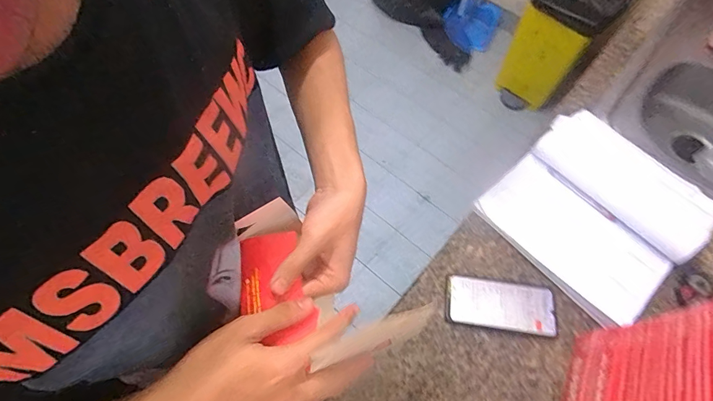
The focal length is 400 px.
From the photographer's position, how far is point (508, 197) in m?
0.803

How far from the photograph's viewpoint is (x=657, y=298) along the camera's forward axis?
648 millimetres

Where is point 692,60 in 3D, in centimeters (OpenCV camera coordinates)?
(89.0, -37.1, 104.6)

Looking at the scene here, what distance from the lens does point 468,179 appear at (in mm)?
1754

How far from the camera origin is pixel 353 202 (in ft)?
1.302

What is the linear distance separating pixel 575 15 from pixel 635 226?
114.7cm

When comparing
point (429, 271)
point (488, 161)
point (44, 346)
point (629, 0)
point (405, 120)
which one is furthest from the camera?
point (405, 120)

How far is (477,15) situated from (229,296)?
2331 mm

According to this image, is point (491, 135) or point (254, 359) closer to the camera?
point (254, 359)

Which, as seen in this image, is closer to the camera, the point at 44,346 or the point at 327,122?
the point at 44,346

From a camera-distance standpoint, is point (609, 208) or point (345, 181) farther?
point (609, 208)

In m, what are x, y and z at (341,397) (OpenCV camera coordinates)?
(-0.021, 0.278, 0.557)

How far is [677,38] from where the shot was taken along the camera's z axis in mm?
1124

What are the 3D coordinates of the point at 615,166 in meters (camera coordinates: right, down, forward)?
(0.499, -0.065, 0.761)

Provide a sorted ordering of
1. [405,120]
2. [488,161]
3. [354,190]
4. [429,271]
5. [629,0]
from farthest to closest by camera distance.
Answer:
[405,120] > [488,161] > [629,0] > [429,271] > [354,190]

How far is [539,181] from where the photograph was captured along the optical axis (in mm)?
765

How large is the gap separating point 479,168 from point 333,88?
57.10 inches

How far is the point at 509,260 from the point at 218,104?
1.832 ft

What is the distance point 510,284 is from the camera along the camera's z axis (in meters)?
0.640

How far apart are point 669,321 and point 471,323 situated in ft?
0.819

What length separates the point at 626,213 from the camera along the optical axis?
2.296 ft

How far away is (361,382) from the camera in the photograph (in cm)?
56.8

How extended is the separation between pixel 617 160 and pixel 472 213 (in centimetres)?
32.8
